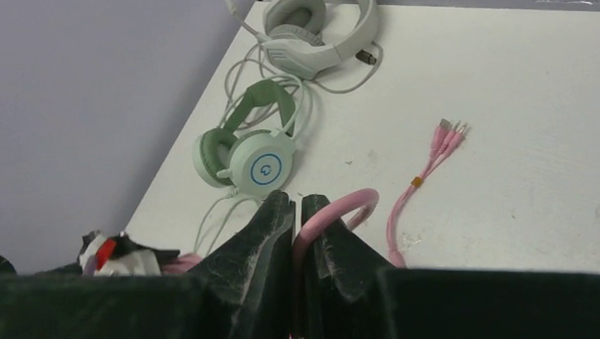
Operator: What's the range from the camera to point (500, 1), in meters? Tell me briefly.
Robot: From the lens, point (500, 1) is about 0.583m away.
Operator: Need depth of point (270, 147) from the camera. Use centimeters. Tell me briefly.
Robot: Looking through the camera, point (270, 147) is about 64.5cm away.
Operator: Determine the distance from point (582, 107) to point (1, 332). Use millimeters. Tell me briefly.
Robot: In the real scene, point (582, 107) and point (1, 332) are separated by 562mm, point to point.
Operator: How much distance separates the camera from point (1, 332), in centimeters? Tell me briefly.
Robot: Seen from the camera, point (1, 332) lies at a depth of 3.1cm.
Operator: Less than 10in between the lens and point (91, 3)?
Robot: Nope.
